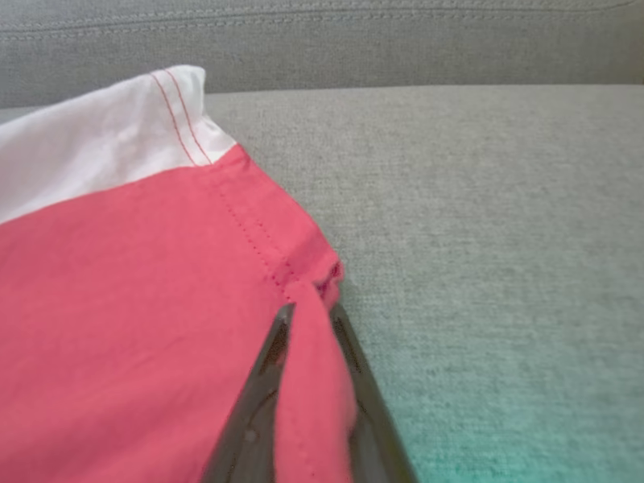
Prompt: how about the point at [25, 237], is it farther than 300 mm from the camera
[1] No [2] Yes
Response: [1]

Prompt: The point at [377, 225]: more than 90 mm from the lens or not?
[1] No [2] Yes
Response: [2]

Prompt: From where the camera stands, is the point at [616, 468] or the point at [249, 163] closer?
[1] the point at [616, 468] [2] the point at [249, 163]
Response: [1]

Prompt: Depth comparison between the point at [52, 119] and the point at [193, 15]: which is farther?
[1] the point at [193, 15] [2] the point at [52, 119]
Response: [1]

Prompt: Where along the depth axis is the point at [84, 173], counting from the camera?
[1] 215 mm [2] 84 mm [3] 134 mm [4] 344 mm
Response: [3]

